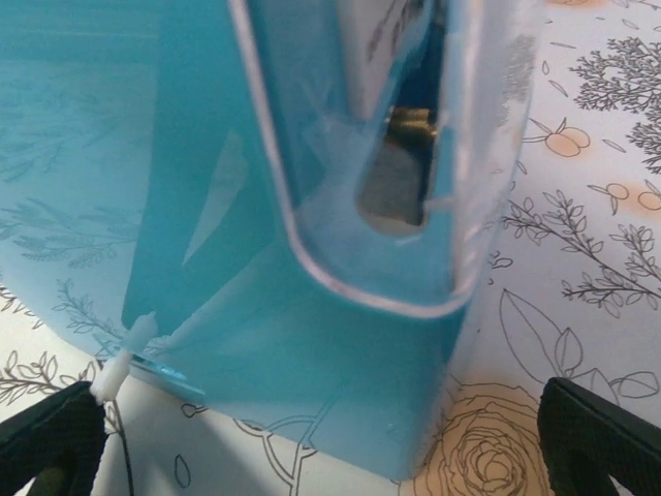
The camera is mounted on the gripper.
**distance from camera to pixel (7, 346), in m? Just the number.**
0.111

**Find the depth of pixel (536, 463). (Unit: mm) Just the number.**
96

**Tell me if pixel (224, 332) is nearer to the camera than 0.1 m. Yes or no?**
Yes

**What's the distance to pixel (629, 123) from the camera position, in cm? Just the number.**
15.1

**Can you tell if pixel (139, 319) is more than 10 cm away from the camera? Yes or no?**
No

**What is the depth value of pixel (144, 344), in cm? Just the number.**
8.9

